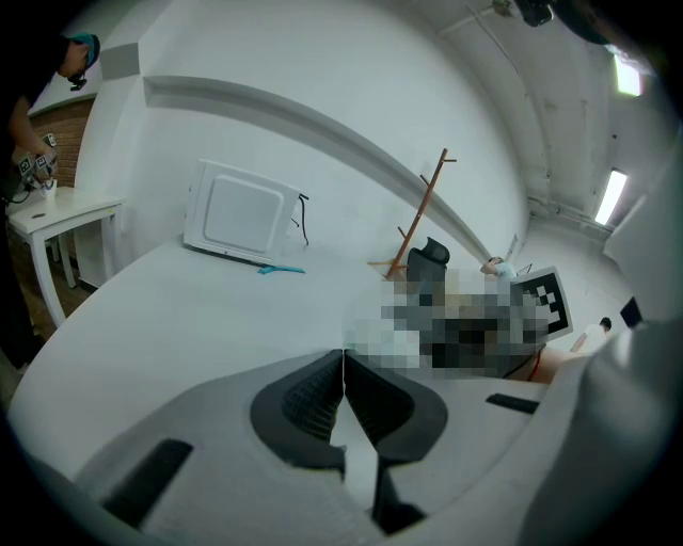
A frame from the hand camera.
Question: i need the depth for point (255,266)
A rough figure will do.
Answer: roughly 0.46m

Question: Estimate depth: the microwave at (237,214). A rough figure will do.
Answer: roughly 0.37m

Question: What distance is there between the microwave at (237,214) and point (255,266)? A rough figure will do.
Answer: roughly 0.16m

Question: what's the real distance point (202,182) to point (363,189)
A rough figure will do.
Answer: roughly 1.00m

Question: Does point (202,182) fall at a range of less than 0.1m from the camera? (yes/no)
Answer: no

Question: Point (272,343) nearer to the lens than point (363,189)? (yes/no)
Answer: yes

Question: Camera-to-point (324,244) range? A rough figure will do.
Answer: roughly 1.15m

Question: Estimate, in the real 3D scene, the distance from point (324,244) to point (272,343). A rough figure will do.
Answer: roughly 0.96m

